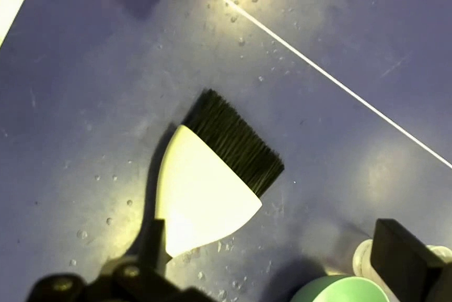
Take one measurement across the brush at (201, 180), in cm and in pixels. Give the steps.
Real size: about 13.8 cm
Endpoints: (164, 153), (252, 216)
Apparent size = sqrt((252 - 164)^2 + (216 - 153)^2) = 108 px
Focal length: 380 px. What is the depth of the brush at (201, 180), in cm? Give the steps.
Depth = focal length * real size / apparent size = 380 * 13.8 / 108 = 48.6 cm
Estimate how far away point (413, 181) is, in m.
0.648
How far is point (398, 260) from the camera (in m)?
0.138
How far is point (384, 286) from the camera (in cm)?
58.8
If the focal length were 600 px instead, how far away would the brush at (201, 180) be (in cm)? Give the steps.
Depth = focal length * real size / apparent size = 600 * 13.8 / 108 = 76.7 cm
